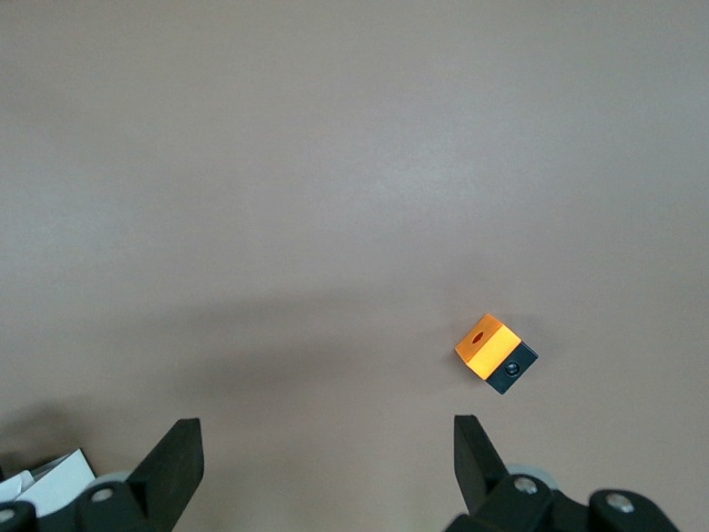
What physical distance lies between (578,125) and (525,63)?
0.373ft

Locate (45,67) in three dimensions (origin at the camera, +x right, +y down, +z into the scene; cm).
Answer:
(-43.3, -27.9, 59.1)

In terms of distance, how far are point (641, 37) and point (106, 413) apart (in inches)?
37.07

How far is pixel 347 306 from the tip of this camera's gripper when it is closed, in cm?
46.2

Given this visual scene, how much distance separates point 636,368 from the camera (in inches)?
24.89

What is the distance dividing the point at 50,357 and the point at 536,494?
740mm

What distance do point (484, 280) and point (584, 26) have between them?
1.225 feet

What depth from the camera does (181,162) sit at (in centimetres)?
60.5

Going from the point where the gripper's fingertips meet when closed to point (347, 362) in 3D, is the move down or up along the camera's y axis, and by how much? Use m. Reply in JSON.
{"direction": "down", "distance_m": 0.081}

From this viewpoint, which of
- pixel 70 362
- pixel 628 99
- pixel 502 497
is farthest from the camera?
pixel 70 362

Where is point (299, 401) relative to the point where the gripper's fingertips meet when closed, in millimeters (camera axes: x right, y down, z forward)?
(-76, 142, 479)

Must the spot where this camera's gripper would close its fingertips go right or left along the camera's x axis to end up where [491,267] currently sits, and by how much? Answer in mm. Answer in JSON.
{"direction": "right", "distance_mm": 204}

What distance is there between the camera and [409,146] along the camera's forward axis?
60.0 centimetres

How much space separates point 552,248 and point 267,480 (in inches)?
21.71

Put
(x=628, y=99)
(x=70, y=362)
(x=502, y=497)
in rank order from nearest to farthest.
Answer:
1. (x=502, y=497)
2. (x=628, y=99)
3. (x=70, y=362)

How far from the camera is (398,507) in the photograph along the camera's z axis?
663 mm

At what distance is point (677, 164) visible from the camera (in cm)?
59.8

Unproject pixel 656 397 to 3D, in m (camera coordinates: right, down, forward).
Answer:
(0.449, 0.194, 0.637)

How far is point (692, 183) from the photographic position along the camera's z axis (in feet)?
1.97

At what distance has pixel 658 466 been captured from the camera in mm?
649

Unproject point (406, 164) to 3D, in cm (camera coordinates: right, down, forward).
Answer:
(6.8, -14.5, 60.3)

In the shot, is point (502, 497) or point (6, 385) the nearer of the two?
point (502, 497)

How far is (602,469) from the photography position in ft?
2.13

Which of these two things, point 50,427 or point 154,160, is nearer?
point 154,160

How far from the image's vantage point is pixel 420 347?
63.2 cm

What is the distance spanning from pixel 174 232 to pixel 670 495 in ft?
2.78

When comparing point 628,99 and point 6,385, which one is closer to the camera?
point 628,99
